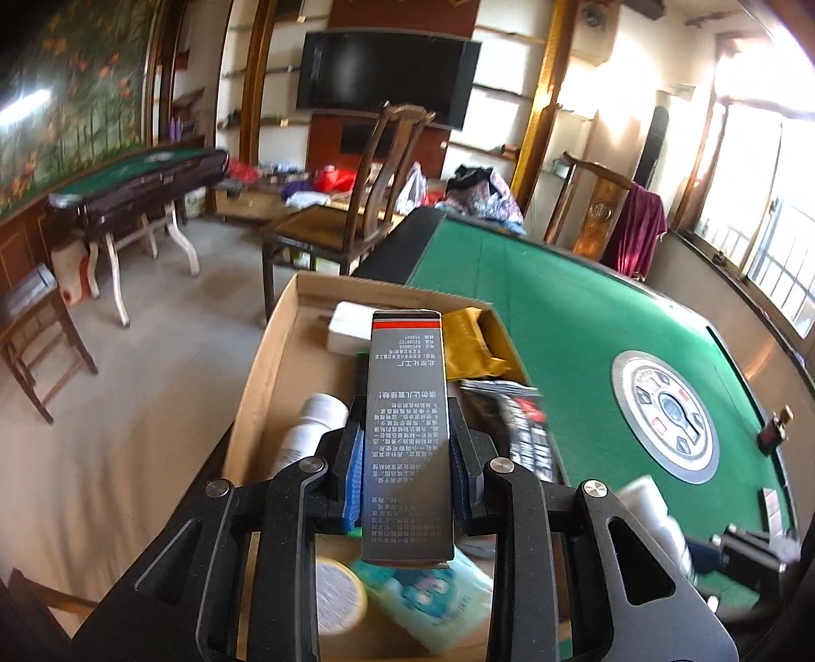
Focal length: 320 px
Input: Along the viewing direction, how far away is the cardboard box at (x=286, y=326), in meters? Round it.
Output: 0.25 m
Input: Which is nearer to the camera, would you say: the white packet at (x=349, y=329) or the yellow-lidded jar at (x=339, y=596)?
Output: the yellow-lidded jar
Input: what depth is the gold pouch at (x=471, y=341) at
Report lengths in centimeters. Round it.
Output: 25 cm
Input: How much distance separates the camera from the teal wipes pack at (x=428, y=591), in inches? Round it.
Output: 5 in
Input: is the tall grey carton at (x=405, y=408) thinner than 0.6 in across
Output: no
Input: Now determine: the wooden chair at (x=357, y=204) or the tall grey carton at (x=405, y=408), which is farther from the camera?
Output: the wooden chair
